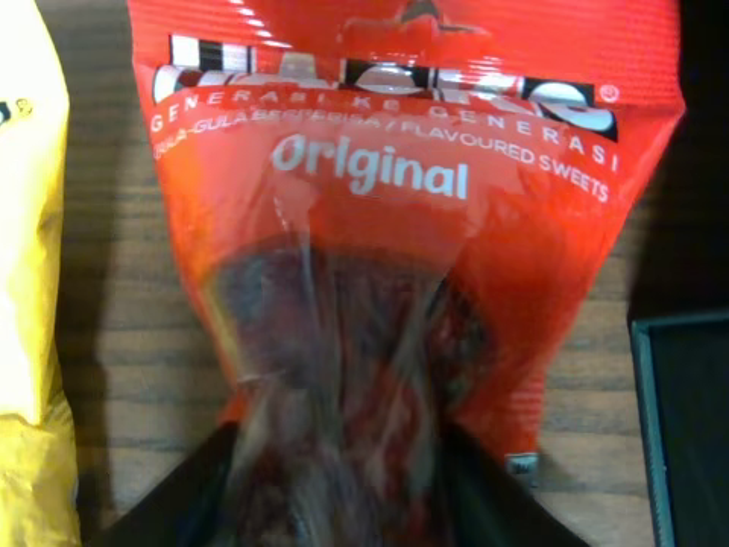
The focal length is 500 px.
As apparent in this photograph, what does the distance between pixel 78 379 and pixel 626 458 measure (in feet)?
0.454

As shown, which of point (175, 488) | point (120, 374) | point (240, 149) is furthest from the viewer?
point (120, 374)

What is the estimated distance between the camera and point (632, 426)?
0.125 metres

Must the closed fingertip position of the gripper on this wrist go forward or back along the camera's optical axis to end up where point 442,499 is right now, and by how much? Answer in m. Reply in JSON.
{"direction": "back", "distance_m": 0.017}

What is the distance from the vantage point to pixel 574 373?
0.415 feet

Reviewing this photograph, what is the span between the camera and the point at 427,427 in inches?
3.21

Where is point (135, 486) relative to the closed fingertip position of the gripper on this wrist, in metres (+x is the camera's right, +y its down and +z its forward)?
(-0.050, 0.019, 0.023)

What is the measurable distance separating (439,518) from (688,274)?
0.097 meters

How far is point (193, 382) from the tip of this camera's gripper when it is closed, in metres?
0.046

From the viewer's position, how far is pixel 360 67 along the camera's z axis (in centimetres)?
10.1

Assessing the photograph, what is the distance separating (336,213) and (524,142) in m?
0.039

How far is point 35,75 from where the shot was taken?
92 mm

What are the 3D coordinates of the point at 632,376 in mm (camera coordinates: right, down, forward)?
(67, 26, 127)

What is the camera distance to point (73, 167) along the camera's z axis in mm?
128

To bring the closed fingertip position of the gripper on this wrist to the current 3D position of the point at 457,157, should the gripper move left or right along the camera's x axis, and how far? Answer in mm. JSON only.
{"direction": "right", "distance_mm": 24}

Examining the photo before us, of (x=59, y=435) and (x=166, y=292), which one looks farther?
(x=166, y=292)

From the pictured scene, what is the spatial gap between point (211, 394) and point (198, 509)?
0.062 metres

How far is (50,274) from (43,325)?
0.035ft

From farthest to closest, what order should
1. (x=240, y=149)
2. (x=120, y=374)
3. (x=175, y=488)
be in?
(x=120, y=374), (x=240, y=149), (x=175, y=488)

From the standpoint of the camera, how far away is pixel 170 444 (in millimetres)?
120

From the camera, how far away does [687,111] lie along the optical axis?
0.450 feet

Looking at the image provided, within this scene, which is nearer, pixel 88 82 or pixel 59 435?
pixel 59 435

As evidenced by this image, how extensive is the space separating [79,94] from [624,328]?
15.8cm

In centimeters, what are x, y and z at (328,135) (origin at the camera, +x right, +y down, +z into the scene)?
(-0.7, -2.6, 9.3)

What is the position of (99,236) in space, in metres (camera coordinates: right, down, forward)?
(-0.070, -0.010, 0.126)

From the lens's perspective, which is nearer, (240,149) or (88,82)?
(240,149)

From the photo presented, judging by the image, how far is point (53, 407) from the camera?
0.104 metres
